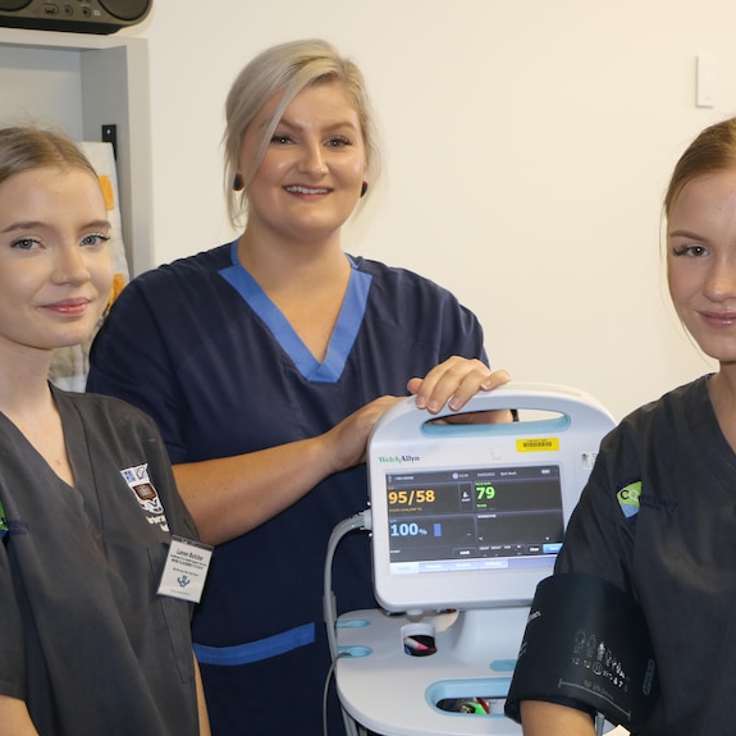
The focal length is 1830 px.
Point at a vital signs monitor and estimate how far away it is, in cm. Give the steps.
Pixel: (476, 497)
Opposite edges: (376, 586), (589, 397)
Size in the image = √((589 - 376)² + (586 - 397)²) = 285 px
Physical size ≈ 28.1 cm
Depth = focal length × physical size / size in the image = 1830 × 28.1 / 285 = 180.4 cm
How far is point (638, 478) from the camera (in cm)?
177.4
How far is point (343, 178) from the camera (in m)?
2.030
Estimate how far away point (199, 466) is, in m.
1.974
